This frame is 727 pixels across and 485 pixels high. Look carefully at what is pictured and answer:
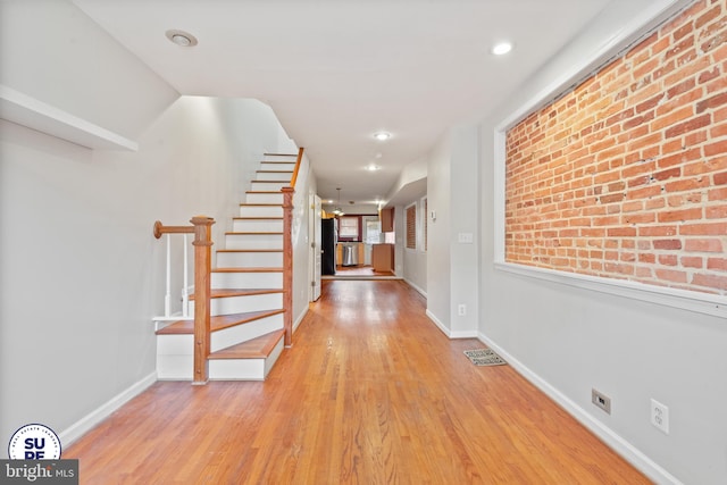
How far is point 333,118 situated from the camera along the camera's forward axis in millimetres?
3240

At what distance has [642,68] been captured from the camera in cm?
155

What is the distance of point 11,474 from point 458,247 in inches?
133

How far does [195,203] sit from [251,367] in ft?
5.47

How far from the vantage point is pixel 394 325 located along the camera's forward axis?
4070mm

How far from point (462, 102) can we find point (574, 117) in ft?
3.30

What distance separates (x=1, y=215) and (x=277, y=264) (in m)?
2.43

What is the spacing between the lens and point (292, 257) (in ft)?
11.0

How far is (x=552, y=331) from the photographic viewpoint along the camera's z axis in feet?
7.15

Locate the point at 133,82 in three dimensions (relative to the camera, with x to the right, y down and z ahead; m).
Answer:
(-1.47, -1.02, 2.08)

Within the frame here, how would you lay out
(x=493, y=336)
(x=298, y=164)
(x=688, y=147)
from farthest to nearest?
(x=298, y=164) → (x=493, y=336) → (x=688, y=147)

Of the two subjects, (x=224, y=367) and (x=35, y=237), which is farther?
(x=224, y=367)

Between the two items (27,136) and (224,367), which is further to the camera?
(224,367)

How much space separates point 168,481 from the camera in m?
1.42

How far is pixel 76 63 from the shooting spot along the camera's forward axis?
1670 millimetres

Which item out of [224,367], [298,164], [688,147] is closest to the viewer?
[688,147]

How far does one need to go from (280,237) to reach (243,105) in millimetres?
2185

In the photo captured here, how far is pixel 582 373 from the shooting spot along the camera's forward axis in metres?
1.90

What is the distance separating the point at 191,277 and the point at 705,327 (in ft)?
11.1

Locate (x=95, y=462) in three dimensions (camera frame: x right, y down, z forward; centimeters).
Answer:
(-126, 103, 153)

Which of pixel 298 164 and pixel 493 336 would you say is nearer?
pixel 493 336

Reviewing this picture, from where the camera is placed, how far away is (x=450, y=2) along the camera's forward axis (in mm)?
1607

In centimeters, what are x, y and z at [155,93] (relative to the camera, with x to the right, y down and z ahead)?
(-148, -105, 231)
